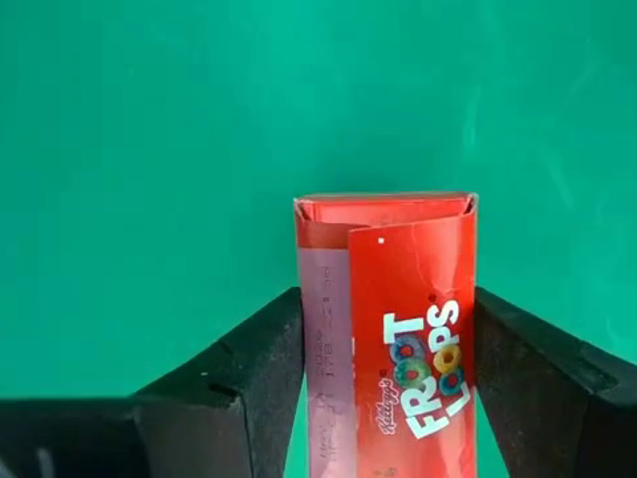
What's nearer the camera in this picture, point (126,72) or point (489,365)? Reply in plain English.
Checking point (126,72) against point (489,365), the one with less depth is point (489,365).
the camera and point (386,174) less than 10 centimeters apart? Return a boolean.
False
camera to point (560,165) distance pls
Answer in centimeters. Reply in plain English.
From where the picture was taken, point (560,165) is about 22.6 centimeters away.
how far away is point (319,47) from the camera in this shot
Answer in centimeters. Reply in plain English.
Point (319,47) lies at roughly 22.9 centimeters from the camera.
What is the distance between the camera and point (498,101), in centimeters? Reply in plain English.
The range from the camera to point (498,101) is 22.6 centimeters.
